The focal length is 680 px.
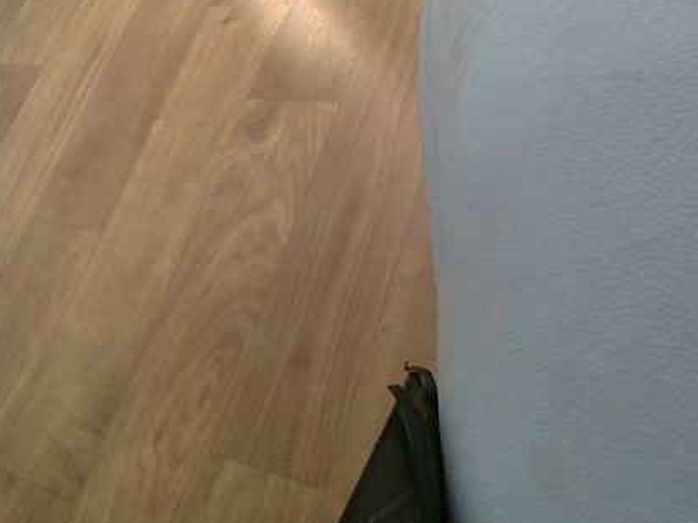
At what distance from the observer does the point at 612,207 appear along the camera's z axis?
0.063m

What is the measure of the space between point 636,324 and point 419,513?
2.8cm

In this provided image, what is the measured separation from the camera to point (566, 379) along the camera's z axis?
0.066 m

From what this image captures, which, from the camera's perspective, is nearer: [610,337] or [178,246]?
[610,337]

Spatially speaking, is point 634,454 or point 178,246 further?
point 178,246

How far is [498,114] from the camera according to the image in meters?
0.074

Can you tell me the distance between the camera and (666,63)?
0.061 metres

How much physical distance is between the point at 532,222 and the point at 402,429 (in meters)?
0.027

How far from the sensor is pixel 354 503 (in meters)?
0.070

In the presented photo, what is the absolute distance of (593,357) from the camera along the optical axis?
64mm

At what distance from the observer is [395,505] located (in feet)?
0.223

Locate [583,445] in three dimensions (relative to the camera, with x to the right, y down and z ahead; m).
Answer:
(0.023, 0.018, 0.064)

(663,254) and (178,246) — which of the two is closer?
(663,254)

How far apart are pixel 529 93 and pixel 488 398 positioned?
33 mm

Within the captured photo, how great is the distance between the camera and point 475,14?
0.080 metres

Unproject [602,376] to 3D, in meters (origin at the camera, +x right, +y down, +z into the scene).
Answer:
(0.024, 0.011, 0.063)

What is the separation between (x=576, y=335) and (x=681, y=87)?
25 mm

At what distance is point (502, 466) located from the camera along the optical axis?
0.070 metres

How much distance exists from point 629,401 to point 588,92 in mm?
30

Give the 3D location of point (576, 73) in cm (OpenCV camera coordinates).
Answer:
(2.3, -1.9, 6.7)
